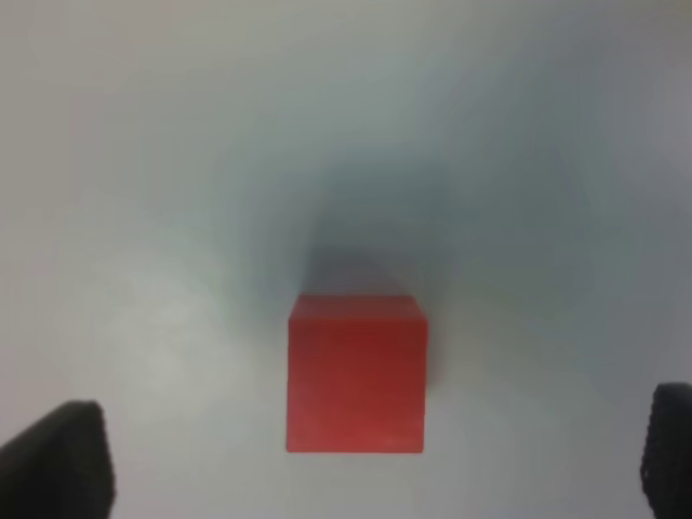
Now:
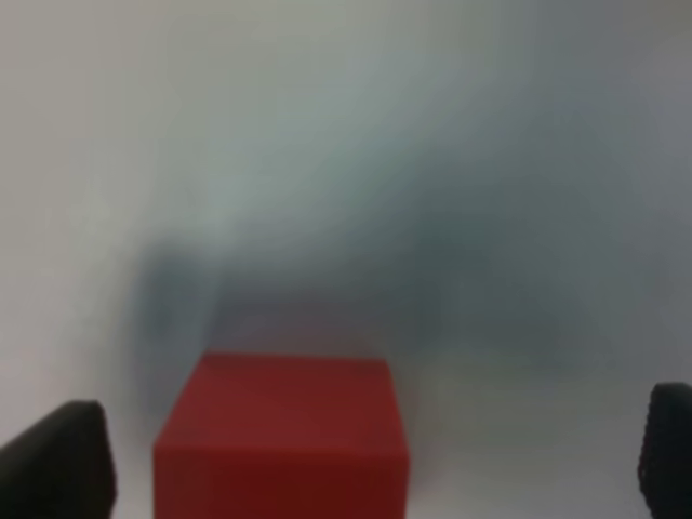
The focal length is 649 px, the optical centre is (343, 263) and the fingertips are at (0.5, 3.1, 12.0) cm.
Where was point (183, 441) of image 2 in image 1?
[303, 316]
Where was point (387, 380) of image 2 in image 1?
[412, 304]
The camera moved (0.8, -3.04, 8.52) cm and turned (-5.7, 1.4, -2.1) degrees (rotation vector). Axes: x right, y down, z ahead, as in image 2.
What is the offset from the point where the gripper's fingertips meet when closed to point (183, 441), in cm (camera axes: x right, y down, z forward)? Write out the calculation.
Same point in image 1: (303, 316)
Lens distortion: small
Corrected for the turn = (303, 316) rotated by (5.7, -1.4, 2.1) degrees = (286, 250)
Parallax in y = 250 - 441 = -191 px
Pixels from centre = 250 - 263 = -13 px
Depth = (focal length * move down - pixels from centre * move ahead) / parallax = (649 * (-3.04) - (-13) * 8.52) / (-191) = (-1972.96 - (-110.76)) / (-191) = -1862.2 / (-191) = 9.7 cm
Right of the camera = (x - centre x) * depth / focal length = (183 - 343) * 9.7 / 649 = -2.4 cm
Down from the camera = (y - centre y) * depth / focal length = (441 - 263) * 9.7 / 649 = 2.7 cm
From the fingertips = (right, down, depth) - fingertips = (-2.4, 2.7, 9.7) - (0.5, 3.1, 12.0) = (-2.9, -0.4, -2.3) cm
Would the fingertips close on that exact spot? maybe
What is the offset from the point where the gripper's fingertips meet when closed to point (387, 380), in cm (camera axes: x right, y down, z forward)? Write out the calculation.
Same point in image 1: (412, 304)
Lens distortion: small
Corrected for the turn = (412, 304) rotated by (5.7, -1.4, 2.1) degrees = (396, 242)
Parallax in y = 242 - 380 = -138 px
Pixels from centre = 242 - 263 = -21 px
Depth = (focal length * move down - pixels from centre * move ahead) / parallax = (649 * (-3.04) - (-21) * 8.52) / (-138) = (-1972.96 - (-178.92)) / (-138) = -1794.04 / (-138) = 13.0 cm
Right of the camera = (x - centre x) * depth / focal length = (387 - 343) * 13.0 / 649 = 0.9 cm
Down from the camera = (y - centre y) * depth / focal length = (380 - 263) * 13.0 / 649 = 2.3 cm
From the fingertips = (right, down, depth) - fingertips = (0.9, 2.3, 13.0) - (0.5, 3.1, 12.0) = (0.4, -0.8, 1.0) cm
Would the fingertips close on that exact spot? maybe
